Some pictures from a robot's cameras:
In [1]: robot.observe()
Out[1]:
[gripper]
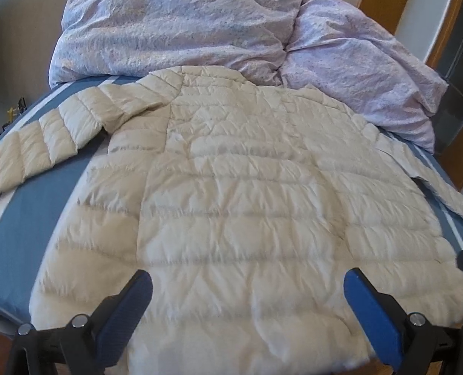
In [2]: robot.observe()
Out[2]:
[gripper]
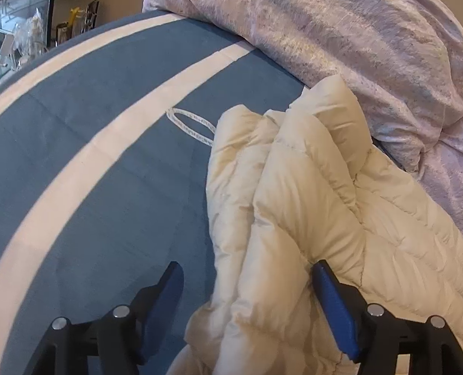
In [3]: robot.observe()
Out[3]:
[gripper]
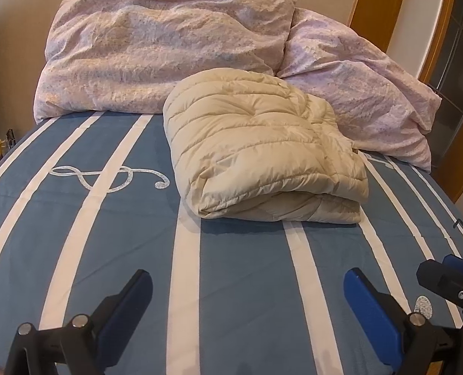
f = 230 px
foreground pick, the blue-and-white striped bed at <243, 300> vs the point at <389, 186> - the blue-and-white striped bed at <243, 300>
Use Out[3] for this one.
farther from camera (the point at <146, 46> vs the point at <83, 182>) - the point at <146, 46>
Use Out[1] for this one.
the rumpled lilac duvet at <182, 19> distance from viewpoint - 43.7 centimetres
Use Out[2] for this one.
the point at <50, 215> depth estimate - 11.0 centimetres
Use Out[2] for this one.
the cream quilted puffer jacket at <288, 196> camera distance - 10.6 centimetres
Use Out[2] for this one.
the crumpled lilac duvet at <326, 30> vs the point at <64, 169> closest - the point at <64, 169>
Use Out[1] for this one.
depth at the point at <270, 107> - 42.5 centimetres
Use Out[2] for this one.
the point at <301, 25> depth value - 28.8 centimetres
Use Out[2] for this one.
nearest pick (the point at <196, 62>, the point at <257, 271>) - the point at <257, 271>
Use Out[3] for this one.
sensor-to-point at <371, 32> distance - 50.0 centimetres
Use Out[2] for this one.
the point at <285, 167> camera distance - 11.1 centimetres
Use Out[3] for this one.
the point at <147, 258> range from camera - 22.0 centimetres
